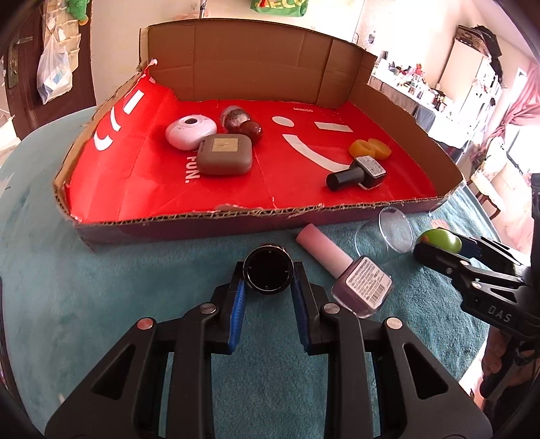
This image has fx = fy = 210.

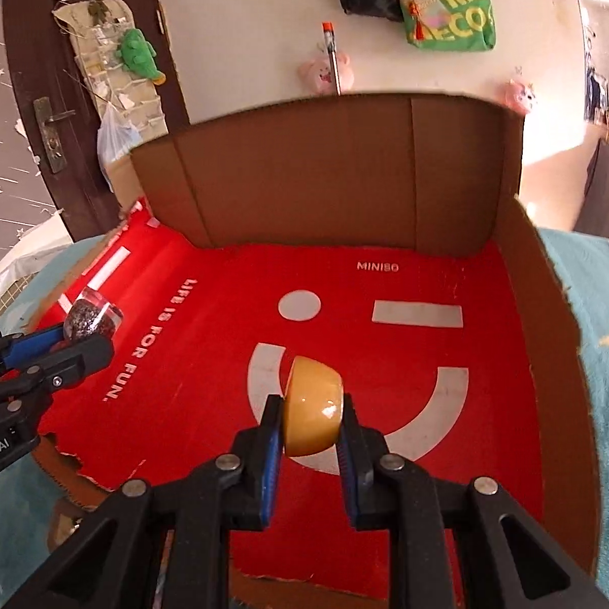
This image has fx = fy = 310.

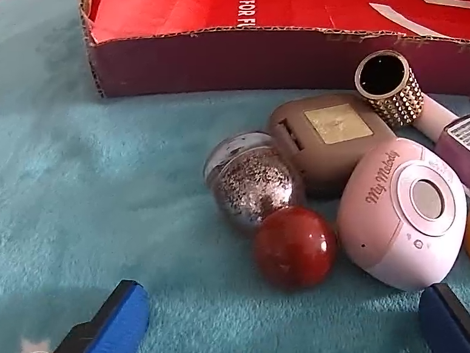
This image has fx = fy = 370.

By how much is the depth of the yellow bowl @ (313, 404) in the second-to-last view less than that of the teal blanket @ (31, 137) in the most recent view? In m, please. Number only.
0.070

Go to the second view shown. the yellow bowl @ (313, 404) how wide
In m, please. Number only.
0.019

